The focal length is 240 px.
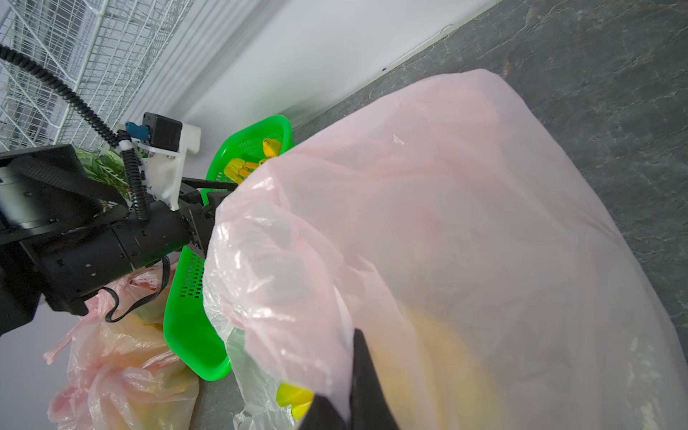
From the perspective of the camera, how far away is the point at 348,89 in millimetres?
463

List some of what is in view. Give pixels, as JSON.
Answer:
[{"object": "pink plastic bag", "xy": [446, 223]}]

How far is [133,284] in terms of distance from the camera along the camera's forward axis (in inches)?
19.79

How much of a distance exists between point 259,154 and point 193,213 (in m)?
0.275

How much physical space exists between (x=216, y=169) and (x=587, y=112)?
576 mm

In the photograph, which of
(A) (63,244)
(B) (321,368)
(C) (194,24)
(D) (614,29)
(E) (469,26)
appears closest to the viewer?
(B) (321,368)

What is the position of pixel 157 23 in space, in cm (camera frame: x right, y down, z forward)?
(-18.8, -17.2, 23.9)

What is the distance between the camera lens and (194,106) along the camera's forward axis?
51.7cm

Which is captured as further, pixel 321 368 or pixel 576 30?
pixel 576 30

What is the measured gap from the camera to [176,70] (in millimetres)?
450

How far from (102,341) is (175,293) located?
13.9 centimetres

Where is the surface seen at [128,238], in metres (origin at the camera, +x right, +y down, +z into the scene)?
(-0.197, 0.025, 0.218)

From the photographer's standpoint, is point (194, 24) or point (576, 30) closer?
point (576, 30)

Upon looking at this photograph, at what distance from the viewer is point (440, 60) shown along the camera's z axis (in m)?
0.353

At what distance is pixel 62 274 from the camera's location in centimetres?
18.8

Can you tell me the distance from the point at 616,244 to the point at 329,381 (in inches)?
9.76

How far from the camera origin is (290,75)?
447 mm

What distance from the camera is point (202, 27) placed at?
0.383 m
